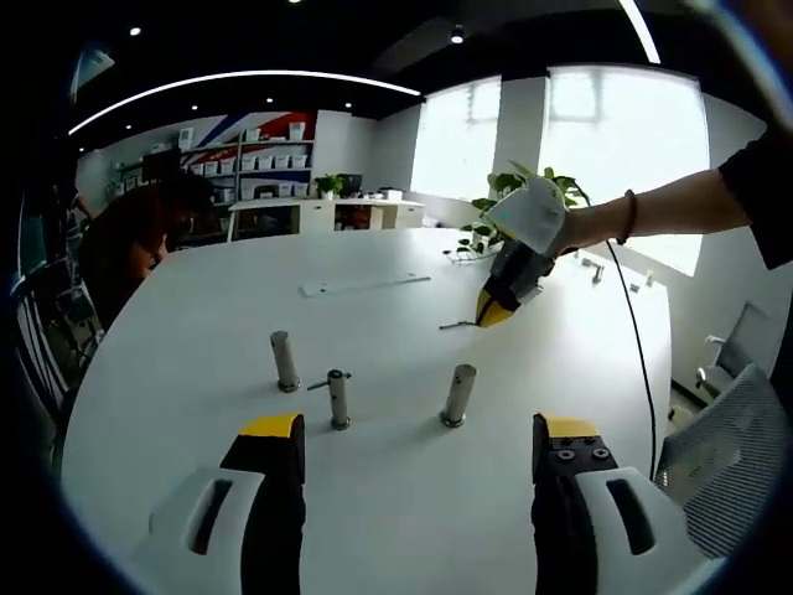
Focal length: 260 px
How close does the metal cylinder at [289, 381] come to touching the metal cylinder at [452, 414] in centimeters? 14.9cm
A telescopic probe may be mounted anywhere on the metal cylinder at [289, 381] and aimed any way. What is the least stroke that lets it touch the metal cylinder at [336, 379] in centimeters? 6.0cm
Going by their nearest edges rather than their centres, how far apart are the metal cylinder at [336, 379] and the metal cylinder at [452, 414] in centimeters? 8.6cm
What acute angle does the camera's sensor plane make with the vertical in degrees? 24°
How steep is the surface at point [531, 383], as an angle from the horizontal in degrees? 0°
